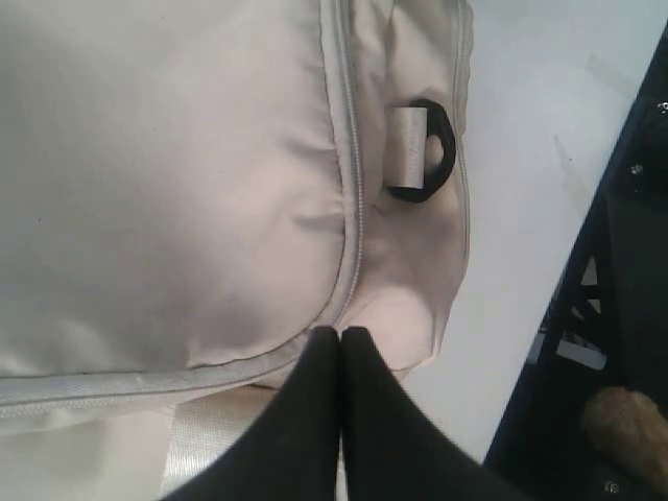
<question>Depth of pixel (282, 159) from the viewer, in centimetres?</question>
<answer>21</answer>
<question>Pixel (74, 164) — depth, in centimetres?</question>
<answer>21</answer>
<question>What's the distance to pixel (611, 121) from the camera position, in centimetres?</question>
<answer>45</answer>
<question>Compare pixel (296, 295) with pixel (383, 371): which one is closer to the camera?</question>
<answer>pixel (383, 371)</answer>
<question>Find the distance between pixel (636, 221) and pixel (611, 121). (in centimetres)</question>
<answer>9</answer>
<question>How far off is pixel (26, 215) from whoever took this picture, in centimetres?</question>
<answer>20</answer>
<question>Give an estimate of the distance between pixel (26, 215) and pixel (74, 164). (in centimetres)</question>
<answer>3</answer>
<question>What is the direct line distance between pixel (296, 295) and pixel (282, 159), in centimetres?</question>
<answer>6</answer>
